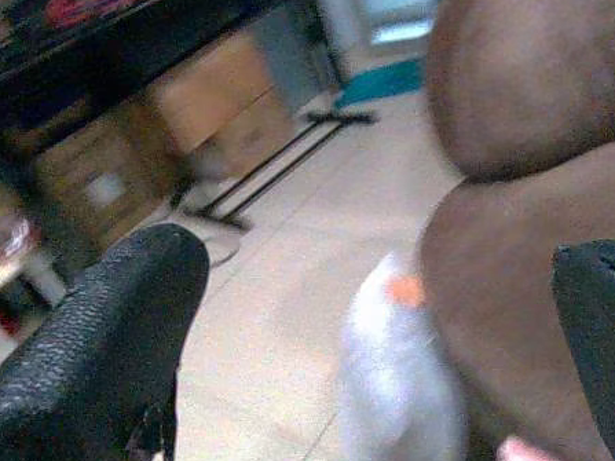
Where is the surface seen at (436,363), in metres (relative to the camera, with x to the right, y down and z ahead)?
(0.146, 0.150, 0.627)

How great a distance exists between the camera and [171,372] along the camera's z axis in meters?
0.085

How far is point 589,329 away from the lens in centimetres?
8.9

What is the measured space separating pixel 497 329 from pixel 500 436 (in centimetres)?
11.7

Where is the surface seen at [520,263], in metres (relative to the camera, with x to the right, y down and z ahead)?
(0.233, 0.036, 0.602)

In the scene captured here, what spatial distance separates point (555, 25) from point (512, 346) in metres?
0.431

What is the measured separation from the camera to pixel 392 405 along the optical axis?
22.19 inches

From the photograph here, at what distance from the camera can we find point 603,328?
0.084 metres

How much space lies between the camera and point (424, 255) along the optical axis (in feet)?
2.428

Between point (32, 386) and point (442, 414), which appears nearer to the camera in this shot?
point (32, 386)

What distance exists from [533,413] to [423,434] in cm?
12.1

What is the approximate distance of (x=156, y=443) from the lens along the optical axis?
0.258ft

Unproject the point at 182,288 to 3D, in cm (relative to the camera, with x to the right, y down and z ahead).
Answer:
(-2.0, 0.9, 9.1)

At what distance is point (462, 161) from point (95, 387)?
76.8cm

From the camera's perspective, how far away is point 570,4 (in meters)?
0.700

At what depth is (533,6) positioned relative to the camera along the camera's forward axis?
705 mm

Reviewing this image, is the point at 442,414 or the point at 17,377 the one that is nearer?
the point at 17,377

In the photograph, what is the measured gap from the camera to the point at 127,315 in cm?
7.1

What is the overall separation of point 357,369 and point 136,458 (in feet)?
1.887
